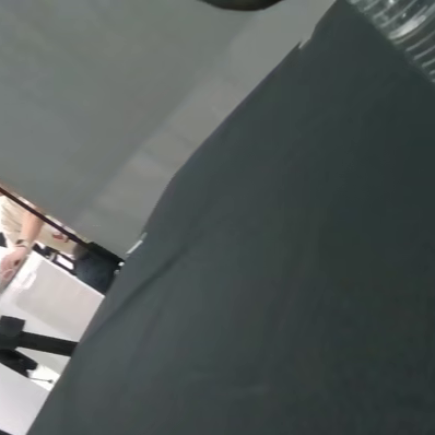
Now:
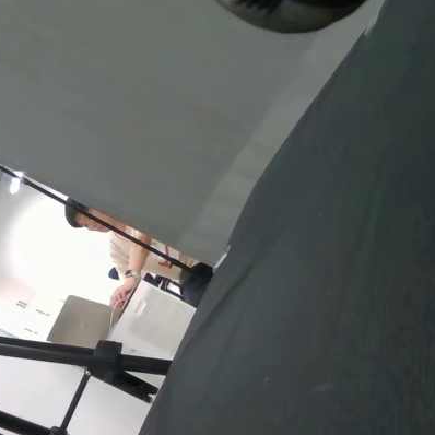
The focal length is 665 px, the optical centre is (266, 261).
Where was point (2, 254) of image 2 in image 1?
out of view
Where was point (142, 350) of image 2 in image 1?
[32, 325]
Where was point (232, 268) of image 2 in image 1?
[148, 257]
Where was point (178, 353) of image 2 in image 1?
[85, 336]
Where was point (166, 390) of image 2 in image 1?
[71, 372]
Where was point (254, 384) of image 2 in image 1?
[181, 377]
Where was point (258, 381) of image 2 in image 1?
[186, 376]
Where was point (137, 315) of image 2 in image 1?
[25, 287]
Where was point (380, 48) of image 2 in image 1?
[317, 67]
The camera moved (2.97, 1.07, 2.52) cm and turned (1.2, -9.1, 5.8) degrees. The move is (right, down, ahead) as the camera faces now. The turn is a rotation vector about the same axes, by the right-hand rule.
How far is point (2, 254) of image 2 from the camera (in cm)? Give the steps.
In image 1: out of view, so can't triangulate
Estimated depth ≈ 655.3 cm
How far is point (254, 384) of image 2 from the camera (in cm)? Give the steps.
In image 1: (181, 377)
Lens distortion: small
With the camera's turn undone = (181, 377) rotated by (-1.2, 9.1, -5.8) degrees = (300, 393)
Disparity in x = 300 - 254 = 46 px
Pixels from centre = 300 - 266 = 34 px
Depth = (focal length × move right - pixels from centre × move ahead) / disparity = (665 × 2.97 - 34 × 2.52) / 46 = (1975.05 - 85.68) / 46 = 1889.37 / 46 = 41.1 cm
